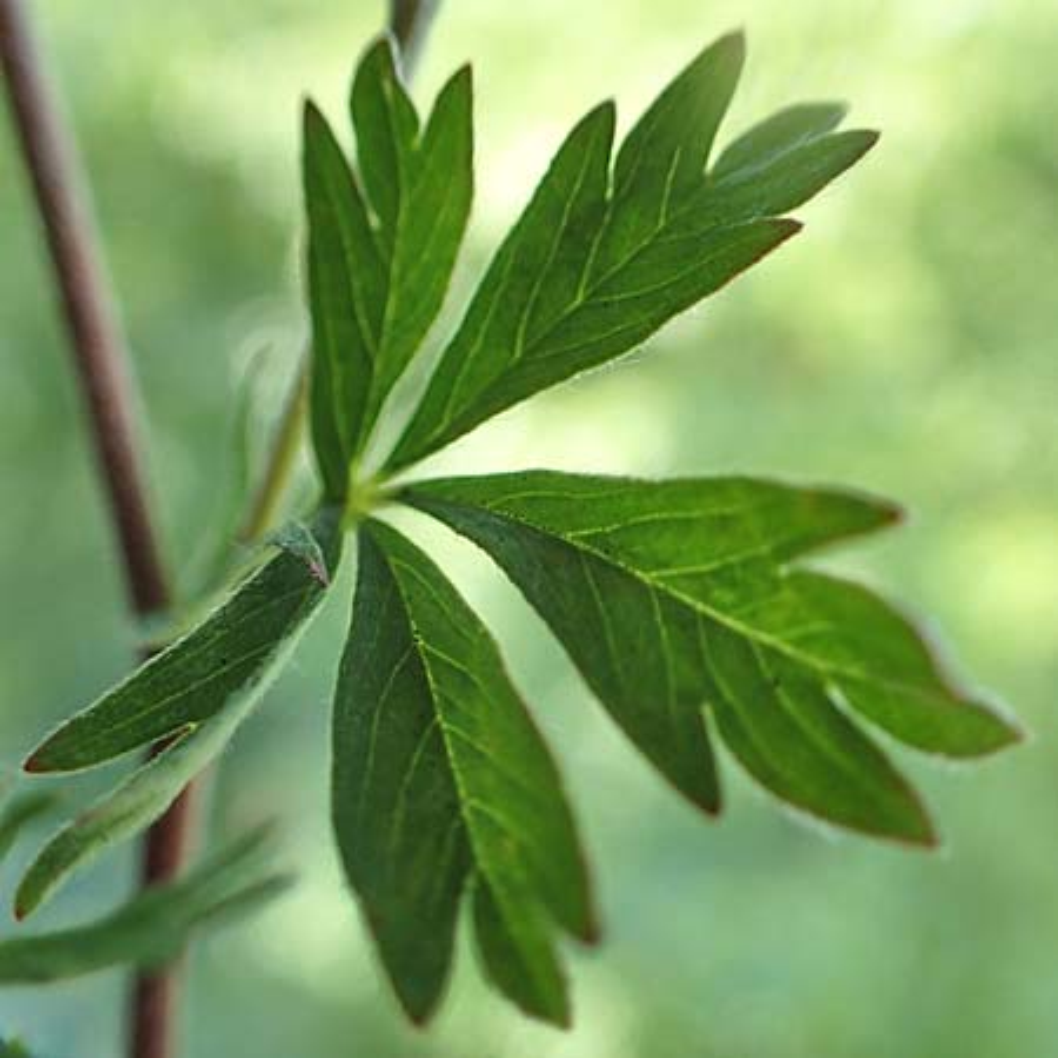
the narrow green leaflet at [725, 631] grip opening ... 2 centimetres
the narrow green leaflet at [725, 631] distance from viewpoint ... 20 centimetres
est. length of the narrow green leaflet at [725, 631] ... 4 centimetres
